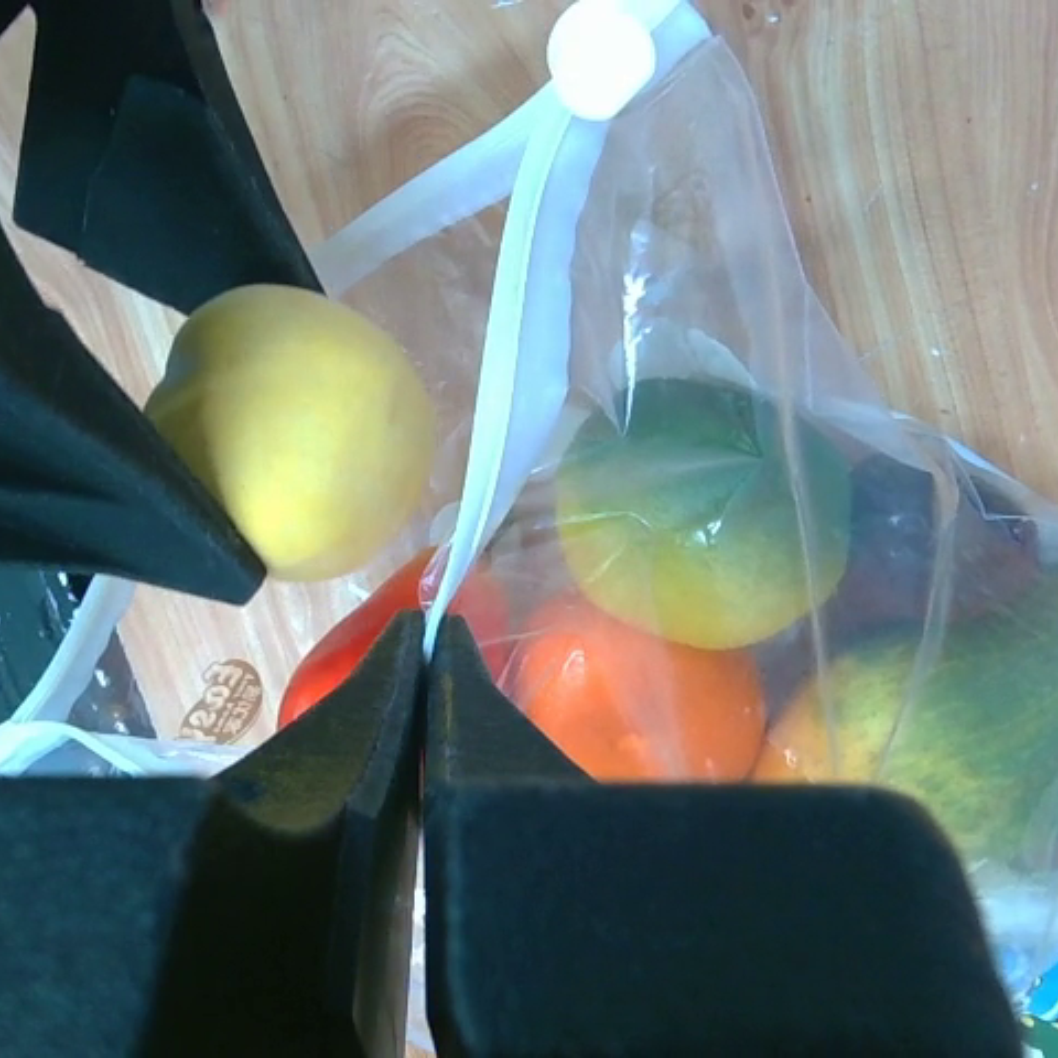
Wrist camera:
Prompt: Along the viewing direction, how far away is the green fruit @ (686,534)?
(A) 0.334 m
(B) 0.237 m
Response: B

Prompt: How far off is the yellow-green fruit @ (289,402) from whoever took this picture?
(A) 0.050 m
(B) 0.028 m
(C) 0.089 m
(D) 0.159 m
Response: D

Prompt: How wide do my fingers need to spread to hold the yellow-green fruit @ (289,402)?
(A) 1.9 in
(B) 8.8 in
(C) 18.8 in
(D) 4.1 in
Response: A

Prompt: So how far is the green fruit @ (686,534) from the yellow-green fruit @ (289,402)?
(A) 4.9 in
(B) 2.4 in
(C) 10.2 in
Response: A

